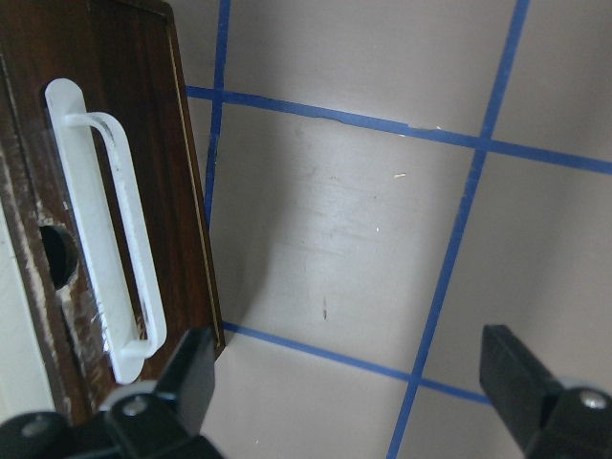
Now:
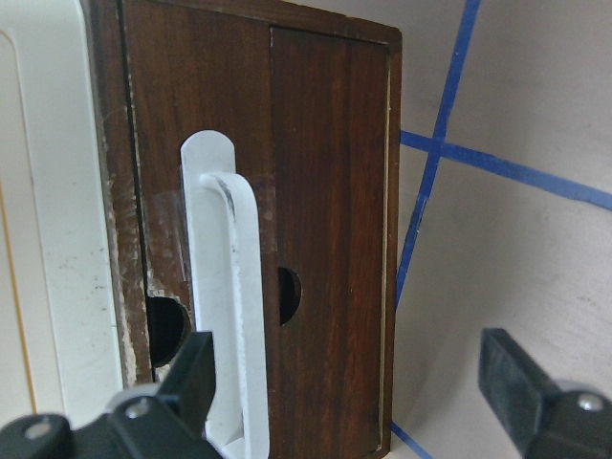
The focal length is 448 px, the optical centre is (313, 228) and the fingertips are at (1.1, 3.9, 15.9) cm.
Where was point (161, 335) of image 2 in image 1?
[53, 260]
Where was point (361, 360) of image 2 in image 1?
[194, 273]
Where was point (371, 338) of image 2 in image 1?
[197, 254]
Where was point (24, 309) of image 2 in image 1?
out of view
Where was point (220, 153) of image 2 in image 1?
[75, 97]
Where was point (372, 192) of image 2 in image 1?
[176, 134]
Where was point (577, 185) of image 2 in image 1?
[315, 108]
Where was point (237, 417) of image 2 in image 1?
[128, 321]
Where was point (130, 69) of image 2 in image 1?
out of view
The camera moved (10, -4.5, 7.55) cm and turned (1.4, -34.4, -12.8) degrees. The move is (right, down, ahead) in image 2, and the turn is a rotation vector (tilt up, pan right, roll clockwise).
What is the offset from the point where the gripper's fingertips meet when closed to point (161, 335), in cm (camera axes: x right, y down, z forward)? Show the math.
Match in image 1: (53, 260)
Lens distortion: small
With the camera's turn undone = (53, 260) rotated by (-1.4, 34.4, 12.8) degrees = (343, 244)
Disparity in x = 343 − 161 = 182 px
Pixels from centre = 343 − 313 = 30 px
Depth = (focal length × move right − pixels from centre × move ahead) ÷ disparity = (448 × 10 − 30 × 7.55) ÷ 182 = (4480 − 226.5) ÷ 182 = 4253.5 ÷ 182 = 23.4 cm
Right of the camera = (x − centre x) × depth ÷ focal length = (161 − 313) × 23.4 ÷ 448 = -7.9 cm
Down from the camera = (y − centre y) × depth ÷ focal length = (335 − 228) × 23.4 ÷ 448 = 5.6 cm
From the fingertips = (right, down, depth) − fingertips = (-7.9, 5.6, 23.4) − (1.1, 3.9, 15.9) = (-9.0, 1.7, 7.5) cm
Would the fingertips close on that exact spot? no
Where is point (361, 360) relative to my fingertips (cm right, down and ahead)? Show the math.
Match in image 1: (194, 273)
Lens distortion: small
With the camera's turn undone = (194, 273) rotated by (-1.4, 34.4, 12.8) degrees = (461, 288)
Disparity in x = 461 − 361 = 100 px
Pixels from centre = 461 − 313 = 148 px
Depth = (focal length × move right − pixels from centre × move ahead) ÷ disparity = (448 × 10 − 148 × 7.55) ÷ 100 = (4480 − 1117.4) ÷ 100 = 3362.6 ÷ 100 = 33.6 cm
Right of the camera = (x − centre x) × depth ÷ focal length = (361 − 313) × 33.6 ÷ 448 = 3.6 cm
Down from the camera = (y − centre y) × depth ÷ focal length = (360 − 228) × 33.6 ÷ 448 = 9.9 cm
From the fingertips = (right, down, depth) − fingertips = (3.6, 9.9, 33.6) − (1.1, 3.9, 15.9) = (2.5, 6.0, 17.7) cm
Would the fingertips close on that exact spot? no
